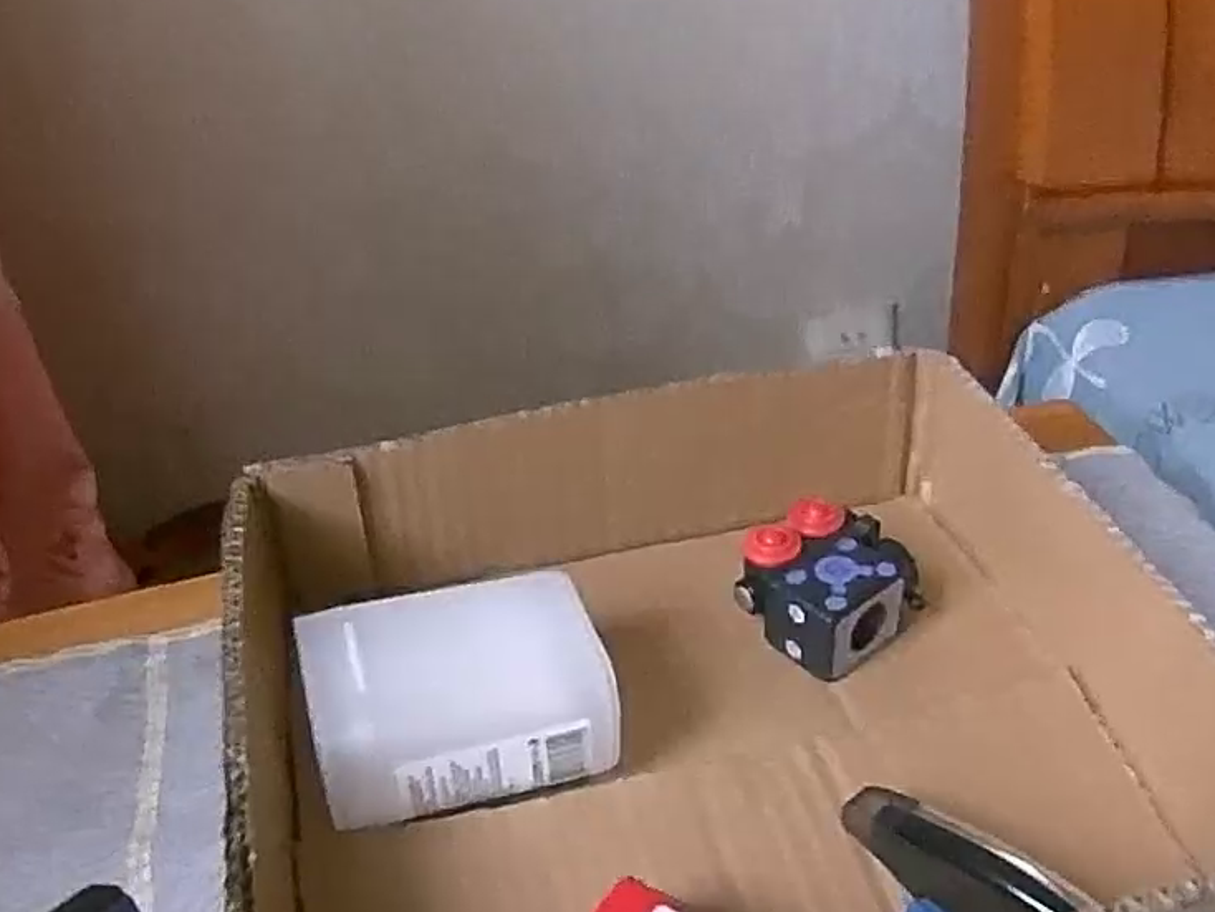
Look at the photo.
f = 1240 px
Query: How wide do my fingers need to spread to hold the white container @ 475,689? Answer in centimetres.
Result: About 8.2 cm.
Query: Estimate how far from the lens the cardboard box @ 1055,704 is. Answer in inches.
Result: Maybe 14.0 in.
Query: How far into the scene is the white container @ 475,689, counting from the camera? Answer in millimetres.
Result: The white container @ 475,689 sits about 332 mm away.
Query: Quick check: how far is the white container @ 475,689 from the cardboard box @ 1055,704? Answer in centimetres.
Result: Approximately 17.9 cm.
